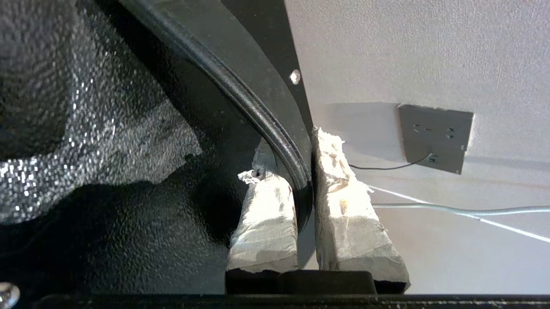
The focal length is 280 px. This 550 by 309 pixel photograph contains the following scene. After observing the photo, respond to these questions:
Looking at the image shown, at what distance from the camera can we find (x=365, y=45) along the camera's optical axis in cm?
29.9

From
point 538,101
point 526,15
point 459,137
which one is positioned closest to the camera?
point 526,15

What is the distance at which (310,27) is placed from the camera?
0.31m

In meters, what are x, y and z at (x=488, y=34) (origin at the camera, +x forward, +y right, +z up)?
(0.236, 0.184, 0.104)

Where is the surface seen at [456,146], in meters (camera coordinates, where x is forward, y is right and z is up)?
(0.381, 0.250, 0.010)

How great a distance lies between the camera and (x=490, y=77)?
0.27 meters

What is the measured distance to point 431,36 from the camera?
25.9 cm

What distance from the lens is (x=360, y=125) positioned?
0.44 meters

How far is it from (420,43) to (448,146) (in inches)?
7.40

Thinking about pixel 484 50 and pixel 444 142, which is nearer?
pixel 484 50

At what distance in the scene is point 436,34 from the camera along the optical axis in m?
0.26

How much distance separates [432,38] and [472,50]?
37mm

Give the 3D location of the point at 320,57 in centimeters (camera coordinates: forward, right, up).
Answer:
(34.3, 5.3, 12.1)

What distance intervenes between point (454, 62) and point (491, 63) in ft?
0.10

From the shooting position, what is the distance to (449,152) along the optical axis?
15.72 inches

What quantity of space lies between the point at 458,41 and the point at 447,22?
0.02 m

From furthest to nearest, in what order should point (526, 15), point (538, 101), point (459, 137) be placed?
point (459, 137) > point (538, 101) > point (526, 15)

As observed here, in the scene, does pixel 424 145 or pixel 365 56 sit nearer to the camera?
pixel 365 56

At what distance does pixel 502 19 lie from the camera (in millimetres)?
222

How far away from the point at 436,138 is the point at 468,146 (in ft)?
0.14

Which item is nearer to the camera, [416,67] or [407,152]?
[416,67]

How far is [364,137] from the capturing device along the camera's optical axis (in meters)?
0.46

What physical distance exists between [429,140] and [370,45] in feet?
0.60
